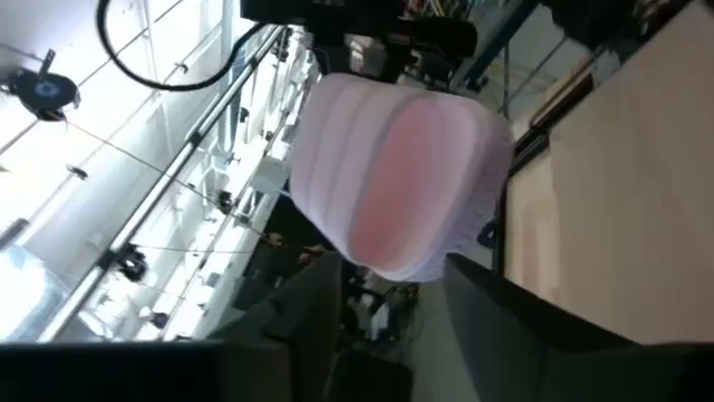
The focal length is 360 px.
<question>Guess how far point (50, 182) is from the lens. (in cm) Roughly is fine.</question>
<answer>240 cm</answer>
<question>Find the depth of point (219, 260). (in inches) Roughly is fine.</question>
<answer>161 in</answer>
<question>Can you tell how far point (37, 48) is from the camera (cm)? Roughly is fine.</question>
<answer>203 cm</answer>
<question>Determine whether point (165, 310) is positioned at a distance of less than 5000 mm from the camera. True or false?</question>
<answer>true</answer>
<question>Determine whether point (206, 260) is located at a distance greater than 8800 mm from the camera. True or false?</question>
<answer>false</answer>
